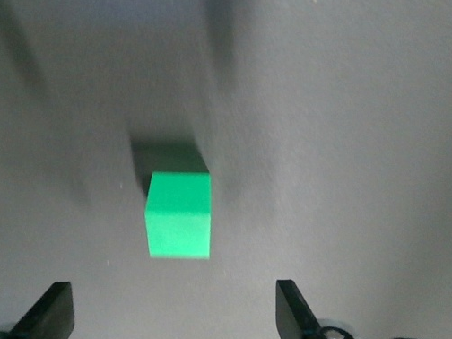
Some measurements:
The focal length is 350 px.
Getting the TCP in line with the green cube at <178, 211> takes zero centimetres right and four centimetres up.
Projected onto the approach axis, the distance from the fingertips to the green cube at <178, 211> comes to two centimetres.
